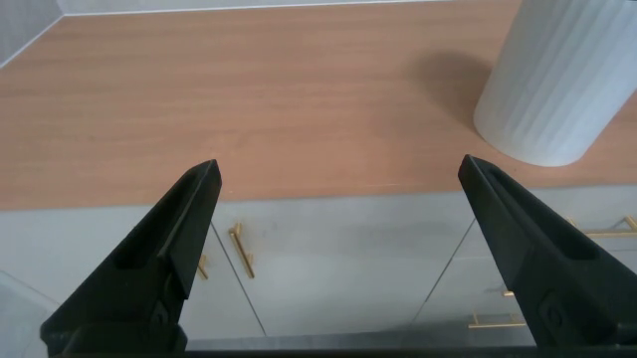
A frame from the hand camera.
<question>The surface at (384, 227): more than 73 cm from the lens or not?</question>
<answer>No.</answer>
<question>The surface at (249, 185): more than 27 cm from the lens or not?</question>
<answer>Yes.</answer>
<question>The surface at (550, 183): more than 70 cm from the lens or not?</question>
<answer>No.</answer>
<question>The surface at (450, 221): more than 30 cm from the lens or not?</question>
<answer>Yes.</answer>
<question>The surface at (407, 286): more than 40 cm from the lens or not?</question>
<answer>Yes.</answer>
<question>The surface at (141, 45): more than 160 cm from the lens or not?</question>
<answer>No.</answer>
